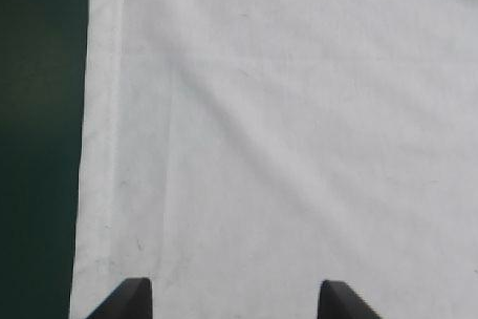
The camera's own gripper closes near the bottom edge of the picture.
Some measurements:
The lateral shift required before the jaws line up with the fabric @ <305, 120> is 4 cm to the right.
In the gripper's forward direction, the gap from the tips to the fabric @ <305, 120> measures 19 cm.
